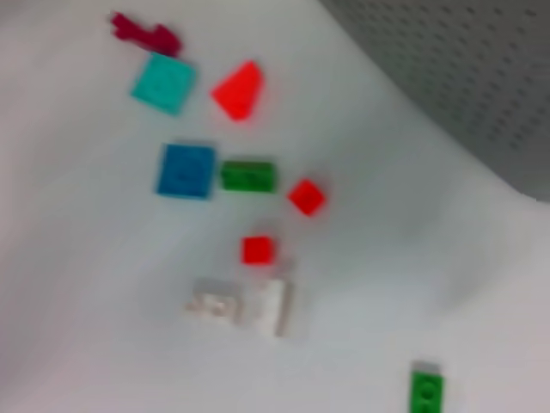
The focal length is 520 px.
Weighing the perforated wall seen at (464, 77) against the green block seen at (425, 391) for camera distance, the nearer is the perforated wall.
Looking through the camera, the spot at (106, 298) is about 31.3 cm away.
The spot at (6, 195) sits 34.2 cm from the camera.
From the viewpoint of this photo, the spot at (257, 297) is 29.6 cm away.
